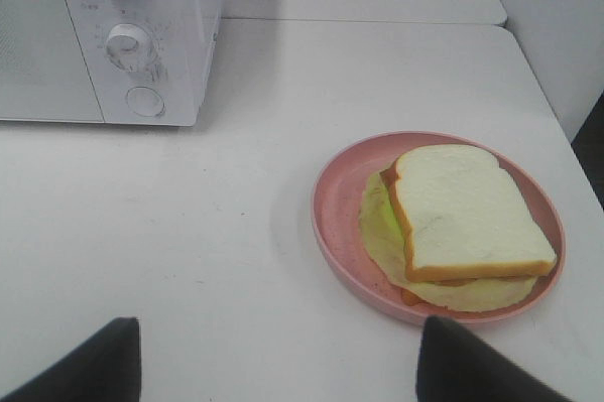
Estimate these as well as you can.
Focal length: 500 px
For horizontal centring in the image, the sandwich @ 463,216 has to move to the left.
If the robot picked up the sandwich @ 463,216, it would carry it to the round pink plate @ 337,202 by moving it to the left in the frame.
